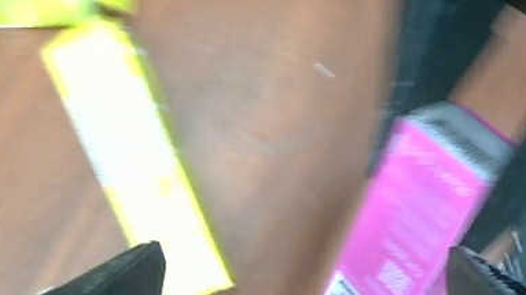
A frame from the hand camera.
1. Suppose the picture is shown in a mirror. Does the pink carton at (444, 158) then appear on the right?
No
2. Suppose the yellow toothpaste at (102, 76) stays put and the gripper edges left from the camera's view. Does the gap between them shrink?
Yes
